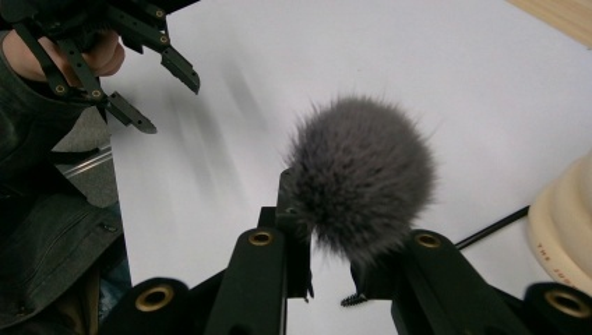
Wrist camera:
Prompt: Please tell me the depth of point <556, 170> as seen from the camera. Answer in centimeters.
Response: Its depth is about 24.7cm.

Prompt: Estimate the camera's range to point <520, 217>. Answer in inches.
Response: It's about 9.2in away.

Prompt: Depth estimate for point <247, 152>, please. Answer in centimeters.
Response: Depth: 32.1cm.

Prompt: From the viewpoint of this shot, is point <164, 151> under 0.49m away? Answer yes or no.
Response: Yes.

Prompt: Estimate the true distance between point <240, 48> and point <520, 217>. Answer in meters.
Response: Just about 0.367m.

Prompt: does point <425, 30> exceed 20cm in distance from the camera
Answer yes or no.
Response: Yes.

